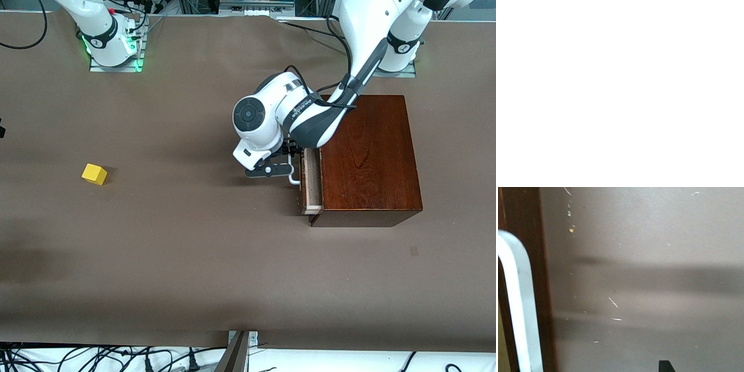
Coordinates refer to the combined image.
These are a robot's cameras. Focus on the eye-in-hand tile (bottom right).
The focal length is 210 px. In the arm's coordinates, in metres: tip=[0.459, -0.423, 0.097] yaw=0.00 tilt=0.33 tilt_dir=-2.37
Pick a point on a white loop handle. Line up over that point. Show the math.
White loop handle: pixel (519, 311)
Where the gripper would land: (622, 311)
Gap right in the image ≈ -0.031 m
Gap up in the image ≈ 0.062 m
Image right, in the arm's axes = (cos(yaw), sin(yaw)) = (cos(0.00), sin(0.00)) = (1.000, 0.000)
Image up, in the arm's axes = (-sin(yaw), cos(yaw)) = (0.000, 1.000)
Move = gap right × image right + gap up × image up = -0.031 × (1.000, 0.000) + 0.062 × (0.000, 1.000) = (-0.031, 0.062) m
Goal = tip + move = (0.459, -0.423) + (-0.031, 0.062) = (0.428, -0.361) m
Distance to move = √((-0.031)² + 0.062²) = 0.069 m
Already lined up (within 0.02 m)? 0.069 ≥ 0.02, so no
